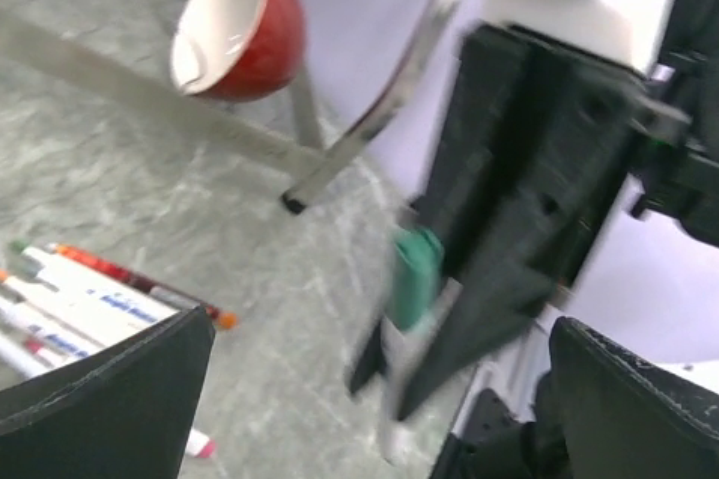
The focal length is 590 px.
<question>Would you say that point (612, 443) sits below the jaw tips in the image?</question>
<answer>yes</answer>
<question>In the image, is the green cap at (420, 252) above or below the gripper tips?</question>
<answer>above</answer>
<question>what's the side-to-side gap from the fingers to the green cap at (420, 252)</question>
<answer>right by 1.0 cm</answer>
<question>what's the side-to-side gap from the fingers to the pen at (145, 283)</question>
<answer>left by 15.3 cm</answer>
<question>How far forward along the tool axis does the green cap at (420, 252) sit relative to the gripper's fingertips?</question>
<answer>~2.0 cm</answer>
